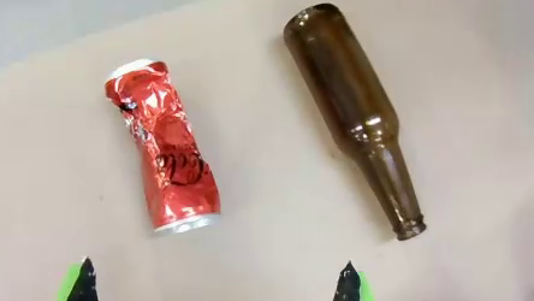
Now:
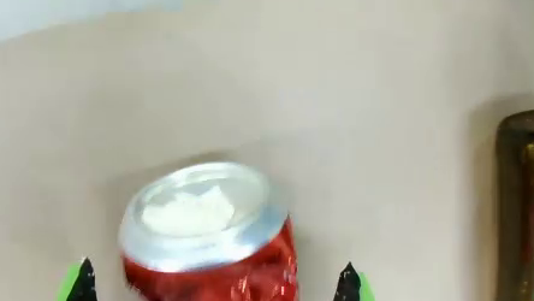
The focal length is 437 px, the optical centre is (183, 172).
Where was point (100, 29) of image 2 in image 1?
[100, 37]
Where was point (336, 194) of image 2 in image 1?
[207, 83]
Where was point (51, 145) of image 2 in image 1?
[82, 81]
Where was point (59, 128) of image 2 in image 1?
[86, 74]
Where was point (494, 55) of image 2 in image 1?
[281, 12]
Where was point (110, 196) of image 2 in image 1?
[107, 98]
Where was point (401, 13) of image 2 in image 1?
[223, 8]
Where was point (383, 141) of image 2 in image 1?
[225, 58]
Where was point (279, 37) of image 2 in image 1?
[170, 28]
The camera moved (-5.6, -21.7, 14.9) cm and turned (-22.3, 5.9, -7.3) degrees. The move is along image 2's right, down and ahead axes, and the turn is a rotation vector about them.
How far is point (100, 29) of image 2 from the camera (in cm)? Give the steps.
Match in image 1: (100, 37)
Lens distortion: too large to triangulate
Depth: about 14.8 cm
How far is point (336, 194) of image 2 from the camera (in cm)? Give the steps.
Match in image 1: (207, 83)
Lens distortion: too large to triangulate
Depth: about 16.3 cm
